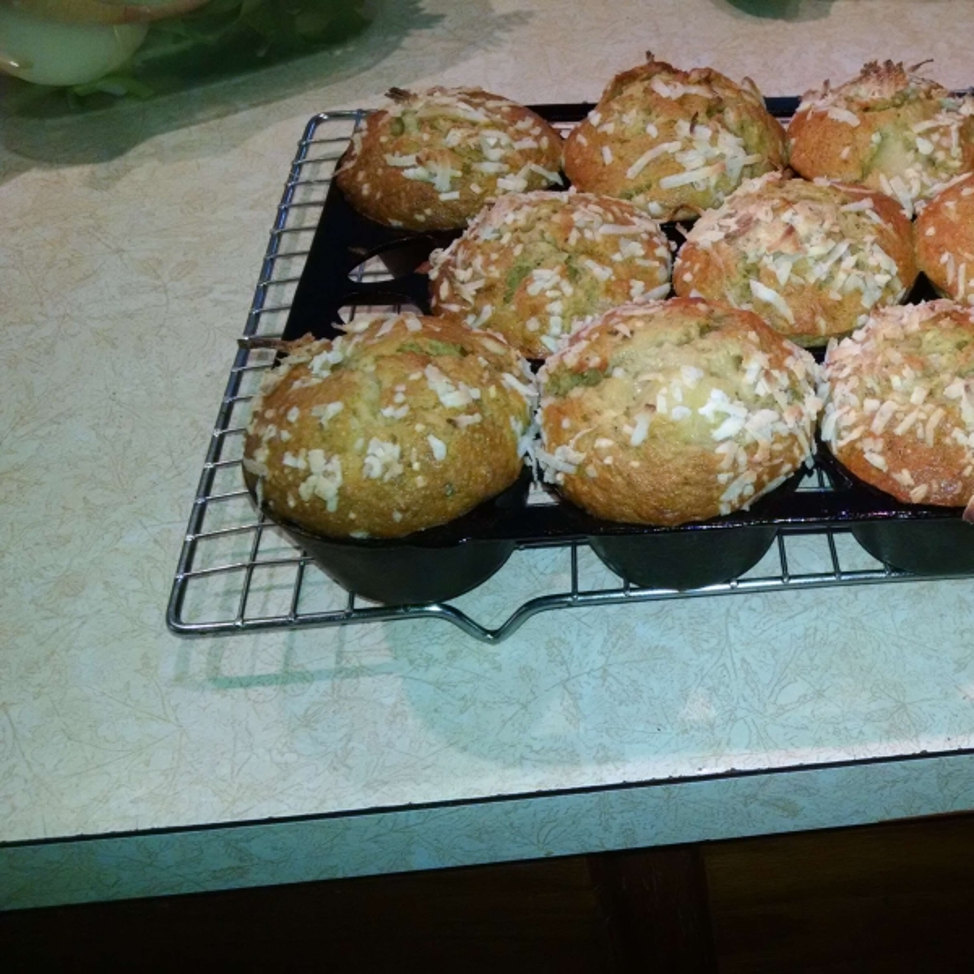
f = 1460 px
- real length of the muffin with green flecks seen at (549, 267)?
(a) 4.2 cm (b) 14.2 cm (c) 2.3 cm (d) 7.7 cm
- (d)
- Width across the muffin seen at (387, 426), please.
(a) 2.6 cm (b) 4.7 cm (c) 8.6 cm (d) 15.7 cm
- (c)
